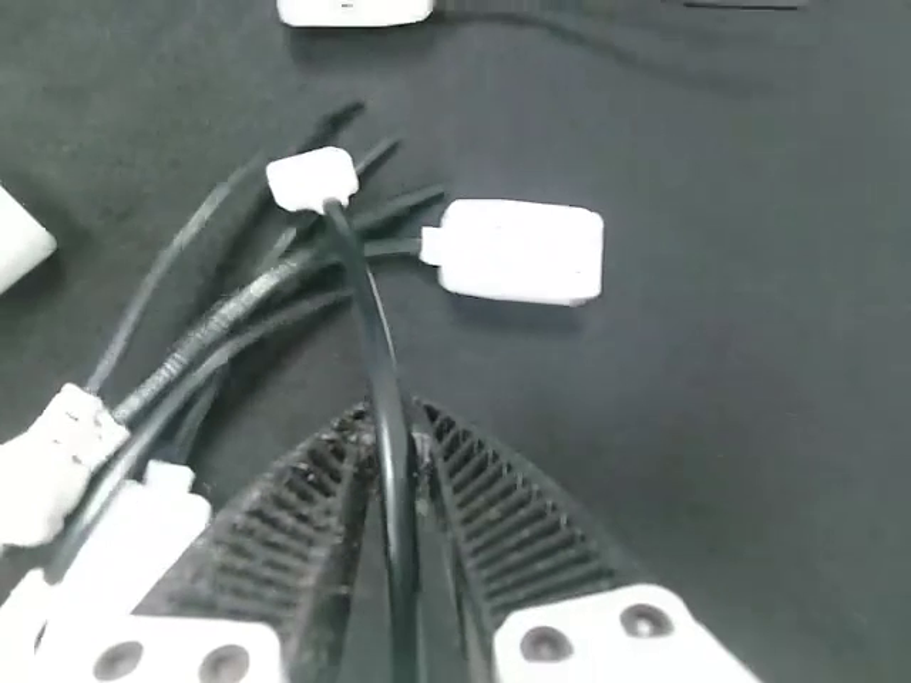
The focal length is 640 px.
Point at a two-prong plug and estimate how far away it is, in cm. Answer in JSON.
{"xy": [315, 179], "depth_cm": 18.9}
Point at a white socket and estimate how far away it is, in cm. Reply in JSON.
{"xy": [515, 252], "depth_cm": 20.5}
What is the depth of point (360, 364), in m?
0.209
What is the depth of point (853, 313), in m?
0.257
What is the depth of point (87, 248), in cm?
19.3
